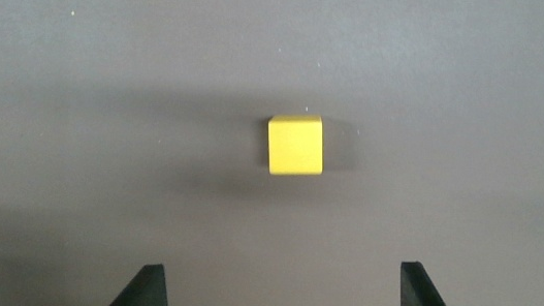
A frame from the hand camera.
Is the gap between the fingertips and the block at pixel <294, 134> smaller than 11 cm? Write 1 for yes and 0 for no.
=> 0
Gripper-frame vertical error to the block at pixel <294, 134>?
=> up 2.7 cm
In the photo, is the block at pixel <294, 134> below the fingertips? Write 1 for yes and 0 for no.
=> 0
